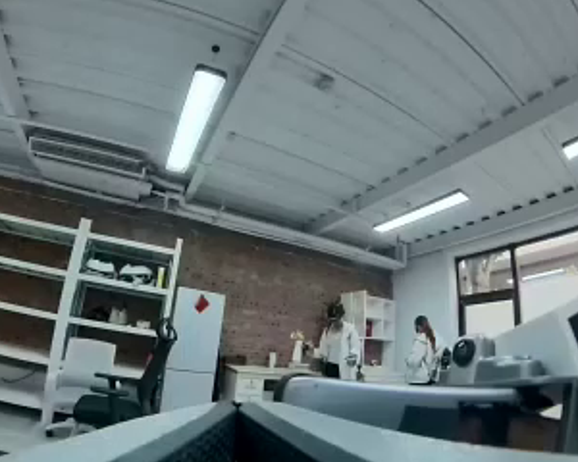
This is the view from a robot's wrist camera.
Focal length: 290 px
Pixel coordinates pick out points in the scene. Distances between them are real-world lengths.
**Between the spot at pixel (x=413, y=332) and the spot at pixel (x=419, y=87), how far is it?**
4.14m.

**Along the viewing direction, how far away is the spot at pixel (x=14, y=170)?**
2.64m.

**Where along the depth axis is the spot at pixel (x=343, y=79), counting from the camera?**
2.15m.

